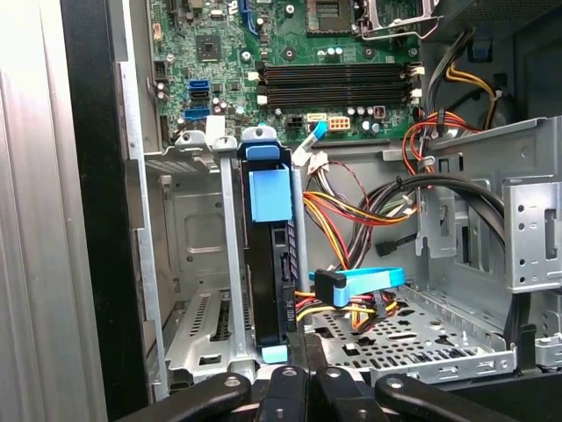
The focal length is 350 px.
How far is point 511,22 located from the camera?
0.311 metres

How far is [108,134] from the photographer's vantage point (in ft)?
0.502

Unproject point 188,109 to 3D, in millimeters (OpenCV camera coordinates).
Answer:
(-81, -93, 303)

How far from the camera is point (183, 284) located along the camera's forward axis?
0.329 metres

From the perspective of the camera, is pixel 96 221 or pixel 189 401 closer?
pixel 189 401

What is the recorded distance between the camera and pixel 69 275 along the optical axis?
0.321 meters

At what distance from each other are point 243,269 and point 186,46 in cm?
22.3

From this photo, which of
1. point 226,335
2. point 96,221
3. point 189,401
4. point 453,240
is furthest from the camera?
point 453,240

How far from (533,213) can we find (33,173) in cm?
38.8

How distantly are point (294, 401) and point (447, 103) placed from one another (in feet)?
1.118

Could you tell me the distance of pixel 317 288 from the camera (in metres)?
0.160

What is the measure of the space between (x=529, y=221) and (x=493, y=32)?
0.234 meters

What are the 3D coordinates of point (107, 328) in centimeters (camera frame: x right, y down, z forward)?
(-7.9, 5.1, 15.7)

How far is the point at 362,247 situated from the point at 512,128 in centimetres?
13.3

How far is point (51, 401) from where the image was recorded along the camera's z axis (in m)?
0.326

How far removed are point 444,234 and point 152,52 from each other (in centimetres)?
29.9

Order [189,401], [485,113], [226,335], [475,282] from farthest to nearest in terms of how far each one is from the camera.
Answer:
[485,113], [475,282], [226,335], [189,401]

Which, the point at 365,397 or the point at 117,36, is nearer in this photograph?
the point at 365,397

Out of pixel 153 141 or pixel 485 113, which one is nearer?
pixel 153 141

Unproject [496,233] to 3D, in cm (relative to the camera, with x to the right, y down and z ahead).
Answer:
(14.3, 1.2, 22.9)

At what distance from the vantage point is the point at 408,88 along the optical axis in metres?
0.314

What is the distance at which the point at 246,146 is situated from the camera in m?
0.178

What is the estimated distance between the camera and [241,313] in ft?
0.604
